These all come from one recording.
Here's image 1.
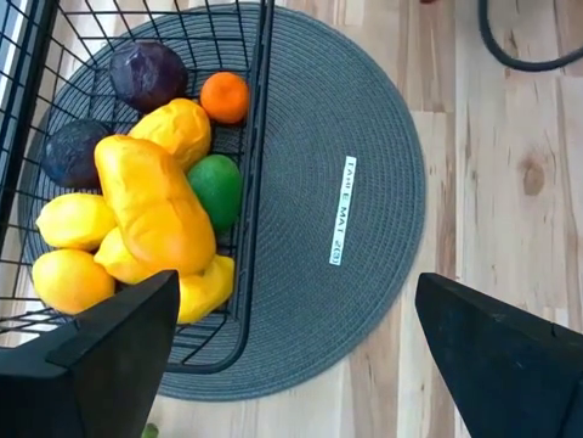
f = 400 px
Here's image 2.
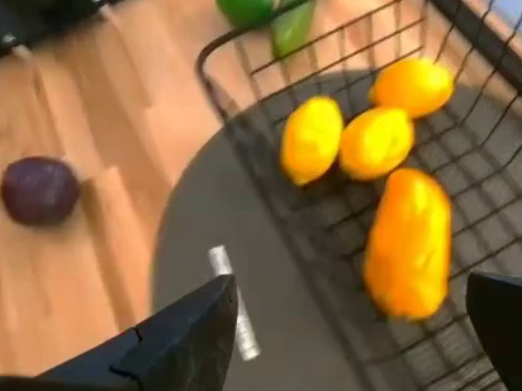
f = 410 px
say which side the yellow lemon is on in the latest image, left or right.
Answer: right
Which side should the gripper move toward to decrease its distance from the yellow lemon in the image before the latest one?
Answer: left
